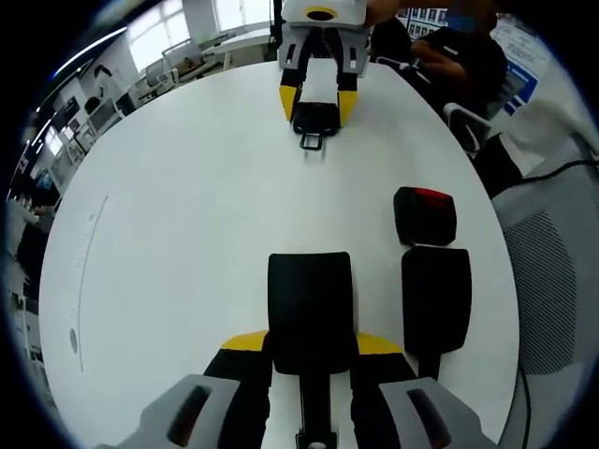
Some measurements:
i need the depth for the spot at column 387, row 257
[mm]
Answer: 144 millimetres
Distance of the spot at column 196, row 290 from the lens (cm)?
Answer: 13.6 centimetres
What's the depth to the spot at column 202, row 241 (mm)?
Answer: 153 millimetres
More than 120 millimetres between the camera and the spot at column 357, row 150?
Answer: yes
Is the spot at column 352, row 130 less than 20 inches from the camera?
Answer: yes
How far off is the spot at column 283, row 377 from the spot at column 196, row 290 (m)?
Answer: 0.093 metres
